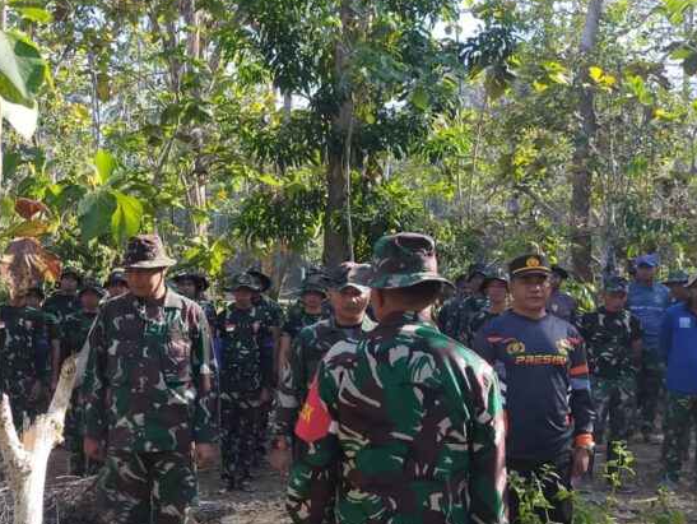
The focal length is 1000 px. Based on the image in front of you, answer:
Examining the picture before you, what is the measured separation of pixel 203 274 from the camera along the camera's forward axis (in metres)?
8.14

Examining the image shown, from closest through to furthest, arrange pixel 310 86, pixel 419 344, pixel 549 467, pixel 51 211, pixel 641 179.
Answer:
1. pixel 419 344
2. pixel 549 467
3. pixel 51 211
4. pixel 310 86
5. pixel 641 179

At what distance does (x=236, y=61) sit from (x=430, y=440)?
22.3 ft

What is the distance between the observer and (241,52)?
9126 mm

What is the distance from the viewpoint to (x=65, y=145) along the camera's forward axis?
58.9 feet

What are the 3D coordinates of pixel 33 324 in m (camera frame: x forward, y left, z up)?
(9.55, 3.10, -0.61)

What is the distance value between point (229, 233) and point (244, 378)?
1.48 m

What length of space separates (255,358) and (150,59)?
13.0 feet

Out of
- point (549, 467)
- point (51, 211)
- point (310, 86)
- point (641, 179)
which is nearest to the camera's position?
point (549, 467)

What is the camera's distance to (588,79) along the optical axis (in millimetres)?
11596

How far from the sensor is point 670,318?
27.2ft

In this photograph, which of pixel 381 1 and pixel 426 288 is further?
pixel 381 1

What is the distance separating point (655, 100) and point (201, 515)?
20.1ft

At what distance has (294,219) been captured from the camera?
9.13 meters

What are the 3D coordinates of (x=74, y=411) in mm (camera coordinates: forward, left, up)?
(8642, 2441, -1328)

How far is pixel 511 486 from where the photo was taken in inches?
186

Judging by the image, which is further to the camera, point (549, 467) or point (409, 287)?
point (549, 467)

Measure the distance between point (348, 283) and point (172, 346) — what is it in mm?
954

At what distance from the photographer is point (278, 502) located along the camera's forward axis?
7919mm

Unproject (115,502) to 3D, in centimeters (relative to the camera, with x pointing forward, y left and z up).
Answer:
(485, 117, -121)

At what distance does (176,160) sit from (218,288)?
1637mm

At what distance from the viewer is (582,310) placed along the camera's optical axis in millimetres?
9310

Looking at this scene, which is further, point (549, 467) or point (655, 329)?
point (655, 329)
